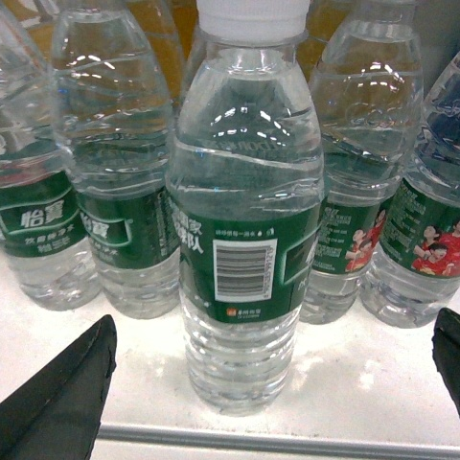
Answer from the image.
> How far to the left or right of where the gripper is pointing is the white-on-green Chinese logo located at x=34, y=219? A rough figure will do.
Estimate: 132 millimeters to the left.
> How far to the left or right of where the gripper is pointing is the label located at x=441, y=243? A rough figure will do.
Estimate: 109 millimeters to the right.
> what is distance of the white-on-green Chinese logo located at x=34, y=219 to the camera
A rough figure will do.
Somewhere near 229 millimeters.
> Distance the end effector must still advance to come level with the label located at x=441, y=243? A rough figure will do.
The label located at x=441, y=243 is 117 millimeters ahead.
